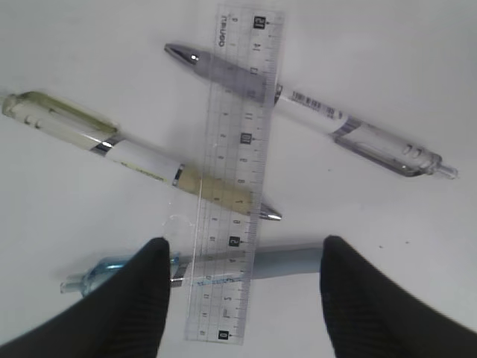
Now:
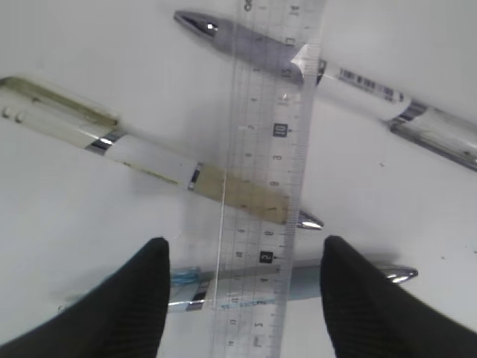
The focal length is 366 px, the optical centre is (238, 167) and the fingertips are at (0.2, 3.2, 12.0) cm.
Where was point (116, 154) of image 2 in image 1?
[115, 155]
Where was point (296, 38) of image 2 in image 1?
[258, 68]
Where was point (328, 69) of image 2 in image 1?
[283, 92]
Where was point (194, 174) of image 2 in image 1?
[178, 173]
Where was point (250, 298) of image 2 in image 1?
[220, 276]
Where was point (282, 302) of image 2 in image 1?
[247, 279]
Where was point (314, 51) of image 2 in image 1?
[272, 79]
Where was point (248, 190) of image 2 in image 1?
[220, 186]
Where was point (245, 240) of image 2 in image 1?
[218, 227]
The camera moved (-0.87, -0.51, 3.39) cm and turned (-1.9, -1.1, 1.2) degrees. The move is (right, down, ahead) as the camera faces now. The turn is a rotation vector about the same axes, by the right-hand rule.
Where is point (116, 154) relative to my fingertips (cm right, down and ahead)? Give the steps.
Same point in image 1: (115, 155)
Lens distortion: small, but the parallax is too slight for a reliable depth
Estimated depth ≈ 13.1 cm
Right of the camera = (x - centre x) * depth / focal length = (116 - 238) * 13.1 / 366 = -4.4 cm
Down from the camera = (y - centre y) * depth / focal length = (154 - 167) * 13.1 / 366 = -0.5 cm
From the fingertips = (right, down, depth) - fingertips = (-4.4, -0.5, 13.1) - (0.2, 3.2, 12.0) = (-4.6, -3.7, 1.1) cm
Would the fingertips close on that exact spot? no
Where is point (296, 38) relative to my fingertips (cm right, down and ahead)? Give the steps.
Same point in image 1: (258, 68)
Lens distortion: small
Without the rotation = (258, 68) rotated by (1.9, 1.1, -1.2) degrees = (263, 54)
Shift in x = 263 - 296 = -33 px
Pixels from centre = 263 - 238 = 25 px
Depth = (focal length * move right - pixels from centre * move ahead) / shift = (366 * (-0.87) - 25 * 3.39) / (-33) = (-318.42 - 84.75) / (-33) = -403.17 / (-33) = 12.2 cm
Right of the camera = (x - centre x) * depth / focal length = (296 - 238) * 12.2 / 366 = 1.9 cm
Down from the camera = (y - centre y) * depth / focal length = (38 - 167) * 12.2 / 366 = -4.3 cm
From the fingertips = (right, down, depth) - fingertips = (1.9, -4.3, 12.2) - (0.2, 3.2, 12.0) = (1.7, -7.5, 0.2) cm
Would the fingertips close on that exact spot? no
